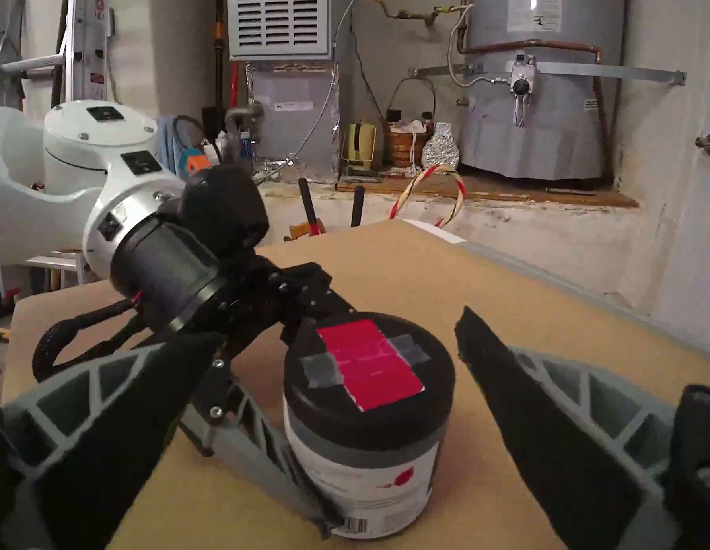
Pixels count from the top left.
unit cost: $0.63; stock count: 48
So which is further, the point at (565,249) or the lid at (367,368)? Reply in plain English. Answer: Ranking the point at (565,249) and the lid at (367,368) by depth, the farther comes out as the point at (565,249).
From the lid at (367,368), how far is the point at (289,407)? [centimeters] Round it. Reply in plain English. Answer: The vector from the lid at (367,368) to the point at (289,407) has a length of 3 cm.
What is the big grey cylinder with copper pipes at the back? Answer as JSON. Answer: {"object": "water heater"}
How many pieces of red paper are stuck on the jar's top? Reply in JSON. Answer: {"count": 1}
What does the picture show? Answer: A robot gripper's jaws are open around a black-lidded jar on a brown table, with a white robot arm beside it and a water heater in the background.
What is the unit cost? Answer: $0.63
